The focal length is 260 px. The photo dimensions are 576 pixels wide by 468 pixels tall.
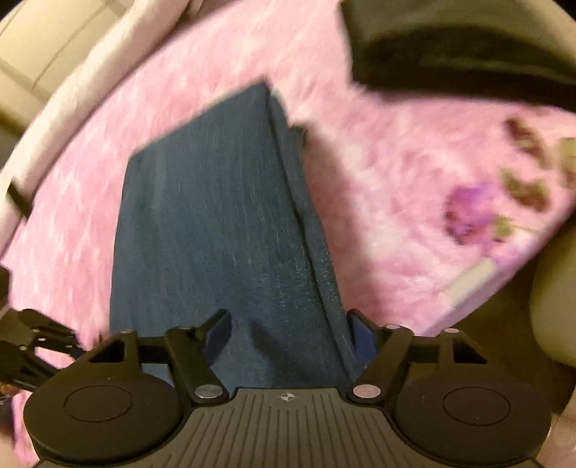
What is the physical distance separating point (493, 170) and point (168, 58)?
0.64m

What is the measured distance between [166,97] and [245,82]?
17.3 cm

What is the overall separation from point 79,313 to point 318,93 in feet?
1.58

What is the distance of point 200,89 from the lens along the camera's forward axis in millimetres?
352

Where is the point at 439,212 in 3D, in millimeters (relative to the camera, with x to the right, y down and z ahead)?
(128, -28, 189)

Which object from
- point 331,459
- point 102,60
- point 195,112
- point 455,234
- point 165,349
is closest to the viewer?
point 331,459

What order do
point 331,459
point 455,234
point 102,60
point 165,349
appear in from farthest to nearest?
point 102,60 > point 455,234 > point 165,349 > point 331,459

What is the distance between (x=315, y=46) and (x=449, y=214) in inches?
11.38

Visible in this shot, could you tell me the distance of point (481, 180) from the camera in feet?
0.58

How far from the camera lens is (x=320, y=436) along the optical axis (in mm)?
42

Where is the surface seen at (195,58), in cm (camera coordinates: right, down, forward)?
(-16.5, -36.4, 40.2)

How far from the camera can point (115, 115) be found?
46.6cm

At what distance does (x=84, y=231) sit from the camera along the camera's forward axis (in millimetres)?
383

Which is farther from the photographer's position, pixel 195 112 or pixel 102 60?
pixel 102 60

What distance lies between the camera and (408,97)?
0.22m

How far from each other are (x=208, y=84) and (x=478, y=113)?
14.50 inches

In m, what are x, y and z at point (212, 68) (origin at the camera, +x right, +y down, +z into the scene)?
(-0.113, -0.295, 0.362)

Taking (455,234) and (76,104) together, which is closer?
(455,234)

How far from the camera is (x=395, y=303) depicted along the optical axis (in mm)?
190

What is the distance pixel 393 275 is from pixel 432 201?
2.81 inches

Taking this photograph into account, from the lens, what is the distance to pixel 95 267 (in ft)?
1.13

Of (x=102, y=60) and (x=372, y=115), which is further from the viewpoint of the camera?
(x=102, y=60)

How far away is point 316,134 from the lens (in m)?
0.25
